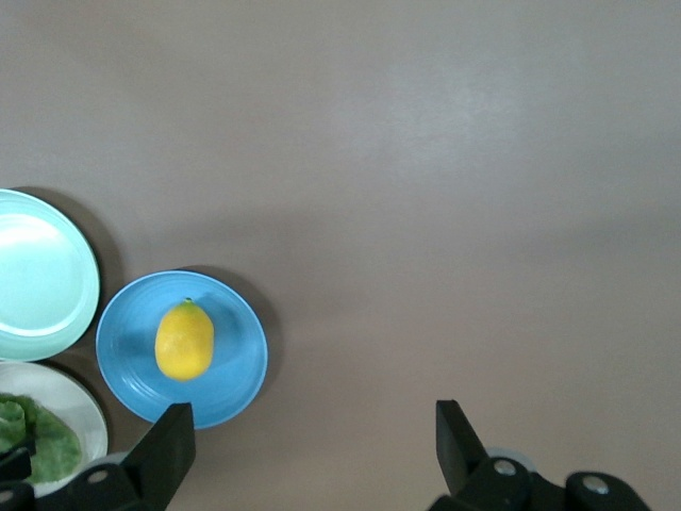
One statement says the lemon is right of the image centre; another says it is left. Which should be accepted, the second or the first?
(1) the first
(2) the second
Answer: 2
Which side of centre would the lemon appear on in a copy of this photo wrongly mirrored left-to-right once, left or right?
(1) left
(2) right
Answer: 2
